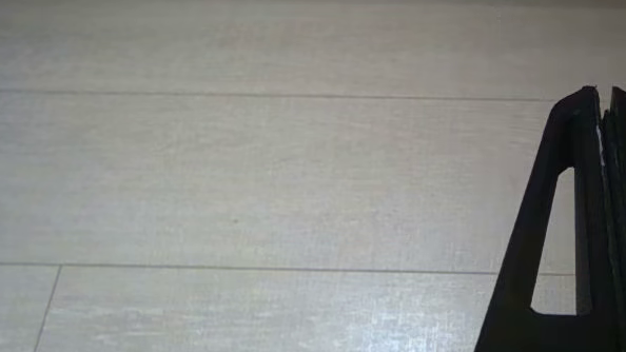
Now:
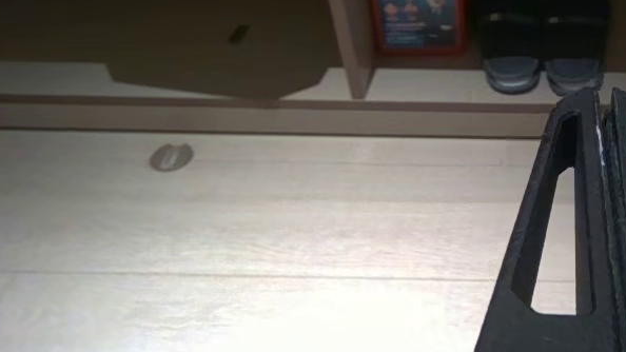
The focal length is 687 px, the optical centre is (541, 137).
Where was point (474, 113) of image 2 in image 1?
out of view
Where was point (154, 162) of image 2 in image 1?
out of view
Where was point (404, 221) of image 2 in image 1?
[294, 27]
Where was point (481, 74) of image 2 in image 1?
out of view
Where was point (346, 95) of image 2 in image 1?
out of view
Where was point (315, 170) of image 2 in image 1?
out of view
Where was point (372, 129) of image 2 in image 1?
out of view
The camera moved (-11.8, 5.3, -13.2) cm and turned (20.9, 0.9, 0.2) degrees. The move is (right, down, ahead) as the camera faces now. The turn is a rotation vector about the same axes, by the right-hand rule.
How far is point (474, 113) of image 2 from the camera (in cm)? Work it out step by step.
Match in image 1: out of view, so can't triangulate
Estimated depth ≈ 99.8 cm
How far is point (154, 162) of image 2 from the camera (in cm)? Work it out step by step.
Match in image 1: out of view, so can't triangulate
Estimated depth ≈ 98.2 cm
